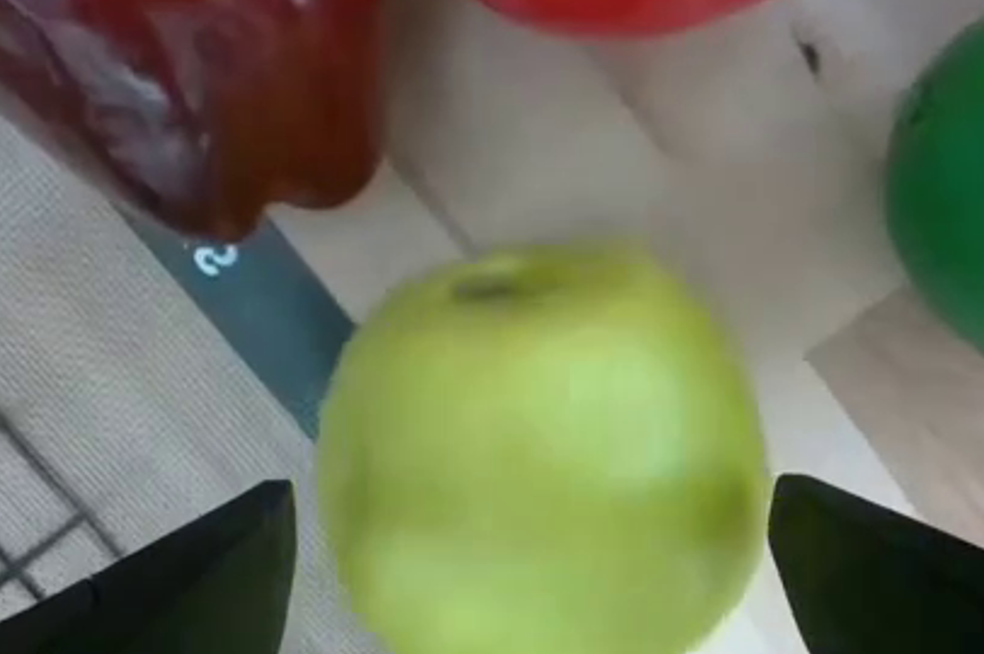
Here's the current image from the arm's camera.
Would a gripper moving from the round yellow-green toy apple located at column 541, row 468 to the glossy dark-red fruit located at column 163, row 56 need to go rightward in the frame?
No.
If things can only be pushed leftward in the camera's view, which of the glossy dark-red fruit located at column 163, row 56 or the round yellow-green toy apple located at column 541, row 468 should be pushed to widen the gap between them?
The glossy dark-red fruit.
